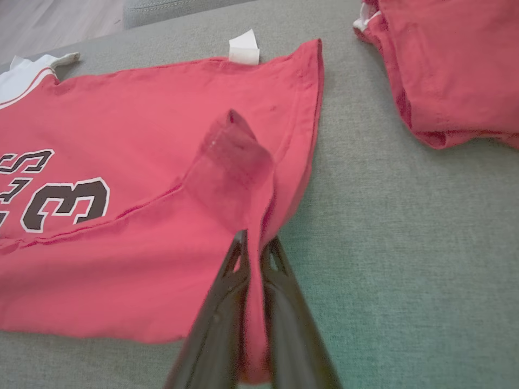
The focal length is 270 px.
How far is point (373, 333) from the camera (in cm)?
13.7
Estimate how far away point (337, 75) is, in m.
0.211
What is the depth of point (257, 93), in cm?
21.0
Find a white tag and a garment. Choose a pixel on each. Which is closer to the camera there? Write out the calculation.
White tag: at (245, 52), depth ≈ 23.7 cm
Garment: at (490, 60), depth ≈ 15.7 cm
Comparison: 15.7 < 23.7
Closer: garment
